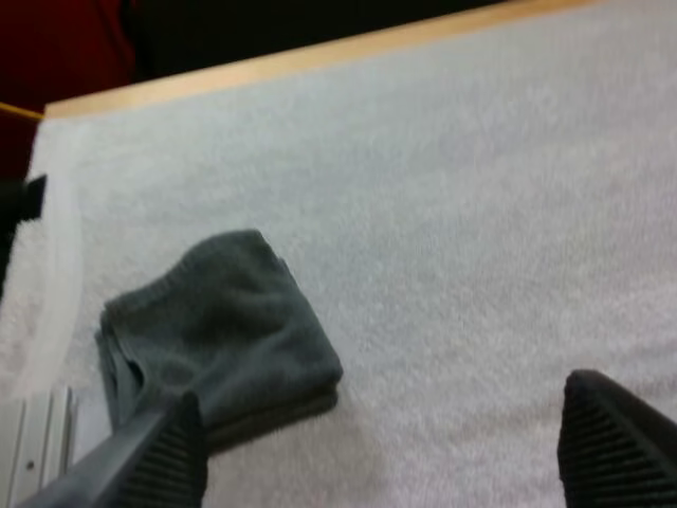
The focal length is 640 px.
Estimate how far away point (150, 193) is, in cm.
64.4
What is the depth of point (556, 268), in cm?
50.5
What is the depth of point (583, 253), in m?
0.511
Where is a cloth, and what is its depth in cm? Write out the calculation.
Pixel: (226, 330)
Endpoints: (106, 384), (311, 308)
Span in the image = √((311 − 106)² + (384 − 308)²) = 219 px
True span ≈ 15.6 cm
Distance from the camera = focal length × true span ÷ span in the image = 640 × 15.6 ÷ 219 = 45.6 cm
